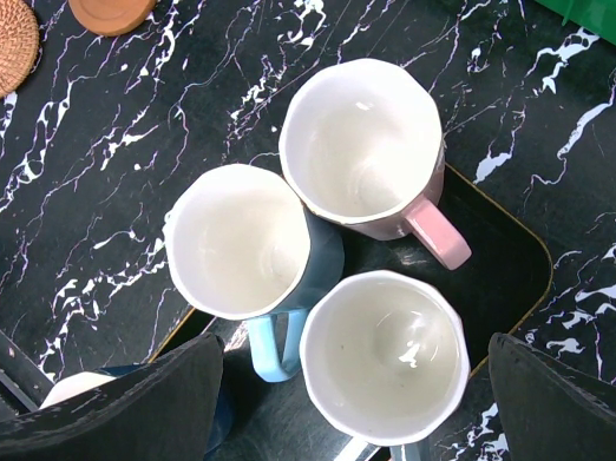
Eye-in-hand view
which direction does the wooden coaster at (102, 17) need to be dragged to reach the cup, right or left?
right
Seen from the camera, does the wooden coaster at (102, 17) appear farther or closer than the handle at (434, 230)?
farther
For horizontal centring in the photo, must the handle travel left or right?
left
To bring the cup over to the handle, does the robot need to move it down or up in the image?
down
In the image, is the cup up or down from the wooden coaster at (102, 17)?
down
